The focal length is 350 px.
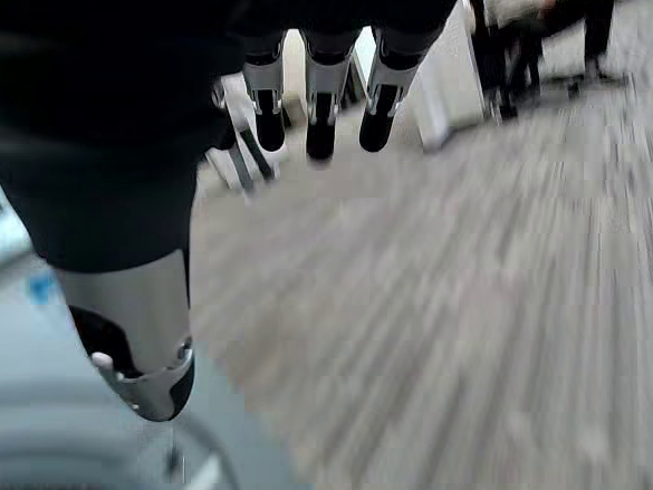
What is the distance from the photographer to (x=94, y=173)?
0.049m

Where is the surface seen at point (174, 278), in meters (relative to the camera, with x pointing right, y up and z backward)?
(-0.036, -0.008, -0.080)

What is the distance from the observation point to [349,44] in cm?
13.0

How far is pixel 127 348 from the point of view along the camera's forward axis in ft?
0.255

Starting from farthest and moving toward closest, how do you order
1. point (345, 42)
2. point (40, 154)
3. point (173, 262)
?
point (345, 42) → point (173, 262) → point (40, 154)

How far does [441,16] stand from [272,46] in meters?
0.060

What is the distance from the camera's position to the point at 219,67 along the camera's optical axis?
56 millimetres

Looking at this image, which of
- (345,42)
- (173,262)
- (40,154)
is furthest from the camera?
(345,42)

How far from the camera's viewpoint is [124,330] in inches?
2.95

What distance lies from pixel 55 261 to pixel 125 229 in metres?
0.014

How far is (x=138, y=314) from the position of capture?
0.076m

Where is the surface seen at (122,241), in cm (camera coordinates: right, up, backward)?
(-3.7, 0.1, -6.1)

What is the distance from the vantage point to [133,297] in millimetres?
73

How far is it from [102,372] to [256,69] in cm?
11.6

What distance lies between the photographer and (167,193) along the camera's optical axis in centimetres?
6.2

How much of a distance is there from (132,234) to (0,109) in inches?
0.98

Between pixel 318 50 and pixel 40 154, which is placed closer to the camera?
pixel 40 154

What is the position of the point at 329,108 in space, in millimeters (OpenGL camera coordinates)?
(1, 63, -169)

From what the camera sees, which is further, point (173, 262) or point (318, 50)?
point (318, 50)

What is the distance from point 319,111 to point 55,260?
13.5cm

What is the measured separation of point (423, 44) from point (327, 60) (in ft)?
0.137

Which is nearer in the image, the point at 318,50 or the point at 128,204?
the point at 128,204

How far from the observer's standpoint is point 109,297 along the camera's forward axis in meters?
0.068
